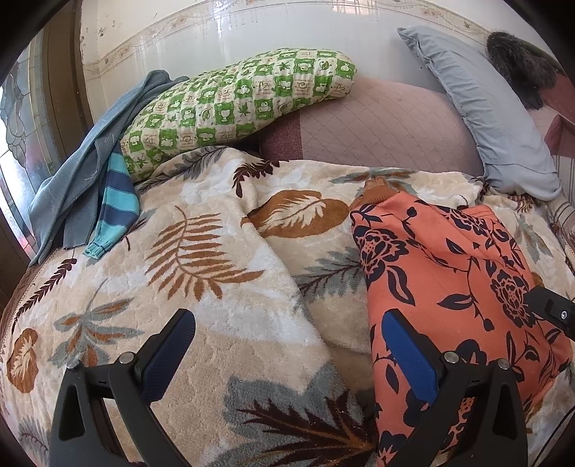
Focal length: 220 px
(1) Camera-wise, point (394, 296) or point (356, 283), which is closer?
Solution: Point (394, 296)
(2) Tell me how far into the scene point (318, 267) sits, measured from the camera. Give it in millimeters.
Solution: 233 mm
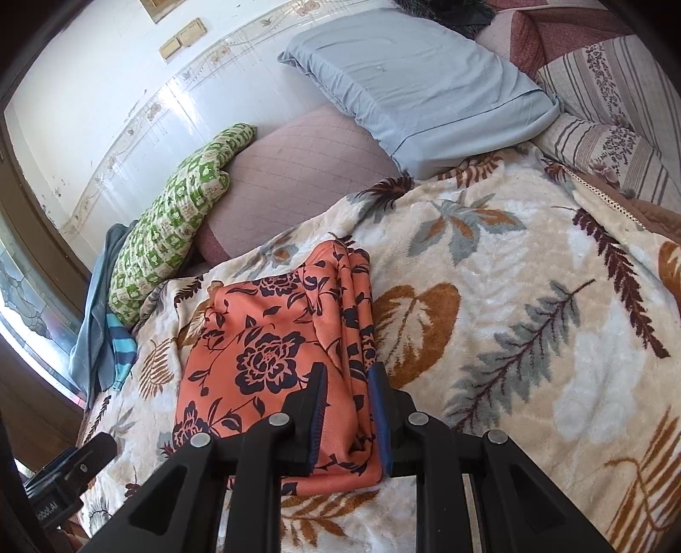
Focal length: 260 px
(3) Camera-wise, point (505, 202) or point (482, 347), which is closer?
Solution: Point (482, 347)
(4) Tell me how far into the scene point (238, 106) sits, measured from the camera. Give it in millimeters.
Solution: 598 mm
